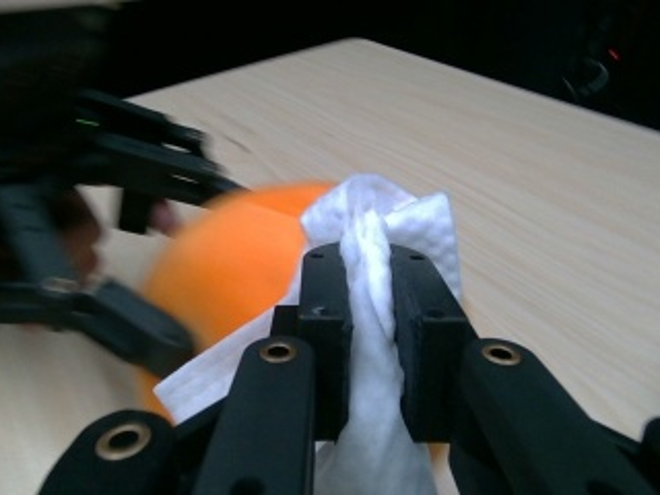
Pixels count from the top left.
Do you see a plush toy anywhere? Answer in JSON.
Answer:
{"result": false}
